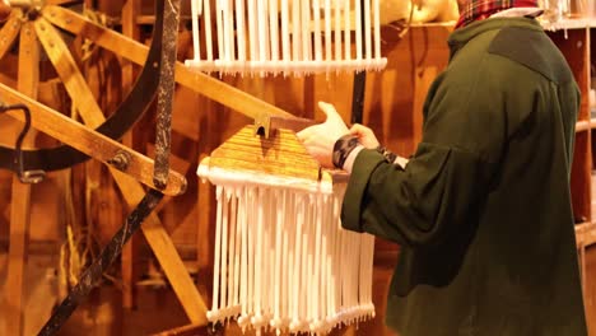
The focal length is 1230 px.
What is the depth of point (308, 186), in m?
2.308
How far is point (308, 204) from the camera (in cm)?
236.8
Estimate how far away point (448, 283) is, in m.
2.149
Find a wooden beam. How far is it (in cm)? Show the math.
Pixel: (120, 178)
Edge pixels: (41, 18), (204, 321)
Span in pixels = √((204 − 41)² + (321 − 18)²) = 344 px
True span ≈ 84.0 cm
Distance = focal length × true span ÷ span in pixels = 1230 × 84.0 ÷ 344 = 300.3 cm
